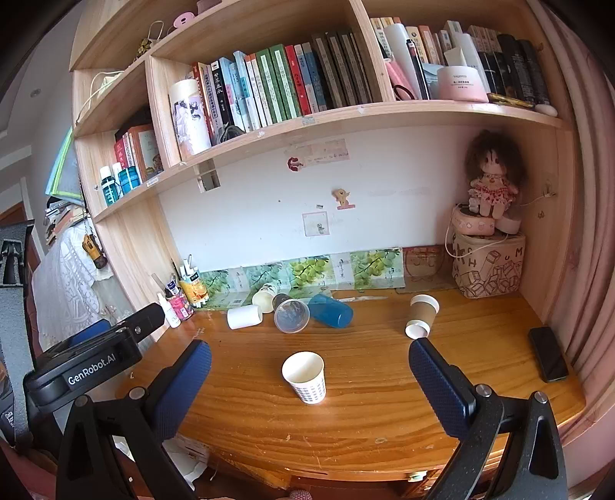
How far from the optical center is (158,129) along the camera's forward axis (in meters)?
0.317

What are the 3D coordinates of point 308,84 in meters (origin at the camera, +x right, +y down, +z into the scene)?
(-0.006, -0.378, 0.373)

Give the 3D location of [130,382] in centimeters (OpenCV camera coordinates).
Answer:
(-54.0, 33.3, 50.0)

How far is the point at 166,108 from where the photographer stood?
31.7 cm

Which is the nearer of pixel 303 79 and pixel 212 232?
pixel 303 79

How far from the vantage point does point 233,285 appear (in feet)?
2.787

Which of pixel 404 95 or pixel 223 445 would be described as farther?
pixel 223 445

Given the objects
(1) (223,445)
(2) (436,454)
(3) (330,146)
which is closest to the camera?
(2) (436,454)

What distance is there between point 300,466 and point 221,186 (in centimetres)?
74.5

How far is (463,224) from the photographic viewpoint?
0.488 meters

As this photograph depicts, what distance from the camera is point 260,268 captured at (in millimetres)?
790

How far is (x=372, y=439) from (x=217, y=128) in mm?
667

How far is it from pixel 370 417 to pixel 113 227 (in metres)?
0.833

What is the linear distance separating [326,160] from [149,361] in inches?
31.36

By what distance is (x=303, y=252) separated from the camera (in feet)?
2.404

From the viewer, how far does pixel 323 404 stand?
0.391 metres

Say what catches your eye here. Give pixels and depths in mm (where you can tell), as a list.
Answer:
- small white cup (416,331): 465 mm
- black phone (548,354)
- brown paper cup (422,312): 464 mm
- doll (492,177): 420 mm
- printed box (488,265): 477 mm

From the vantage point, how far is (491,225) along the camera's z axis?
46.0 cm
